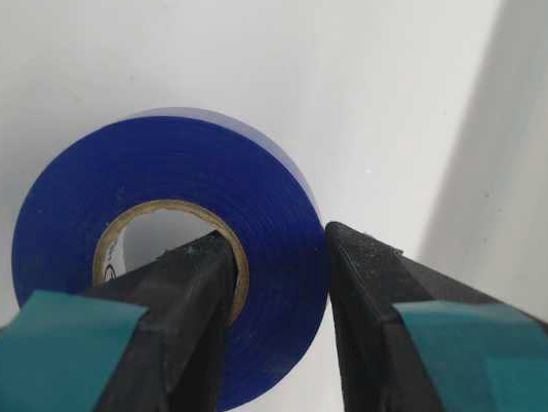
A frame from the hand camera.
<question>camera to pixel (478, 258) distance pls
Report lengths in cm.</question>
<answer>Roughly 19.0 centimeters</answer>
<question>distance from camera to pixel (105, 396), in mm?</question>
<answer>Roughly 78 millimeters</answer>
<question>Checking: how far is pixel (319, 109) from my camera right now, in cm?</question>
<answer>Roughly 18.8 centimeters</answer>
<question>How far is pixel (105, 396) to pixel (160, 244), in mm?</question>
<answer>Roughly 113 millimeters</answer>
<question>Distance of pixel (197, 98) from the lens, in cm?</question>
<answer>Roughly 18.8 centimeters</answer>
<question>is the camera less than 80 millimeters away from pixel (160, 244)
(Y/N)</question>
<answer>N</answer>
